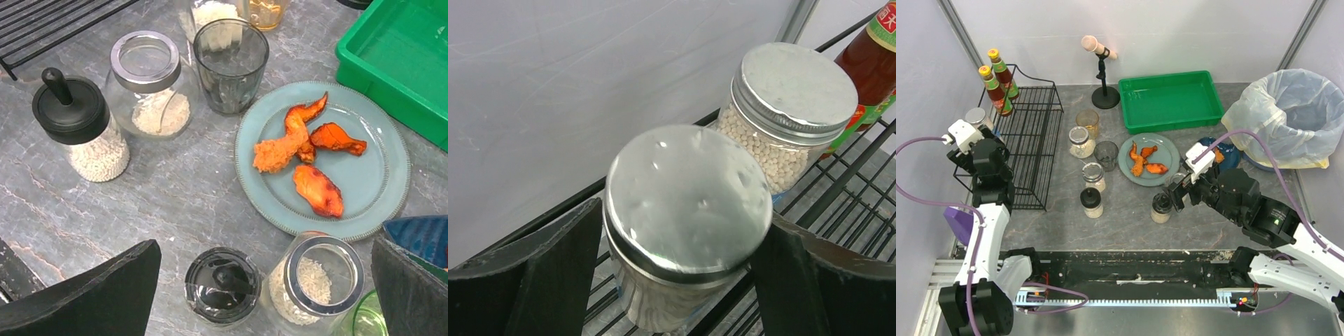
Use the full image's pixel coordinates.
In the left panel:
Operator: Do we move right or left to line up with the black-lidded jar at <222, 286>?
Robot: Left, no doubt.
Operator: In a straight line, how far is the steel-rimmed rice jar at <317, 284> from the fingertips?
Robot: 6.8 inches.
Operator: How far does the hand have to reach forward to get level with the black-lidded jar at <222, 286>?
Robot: Close to 2.0 inches.
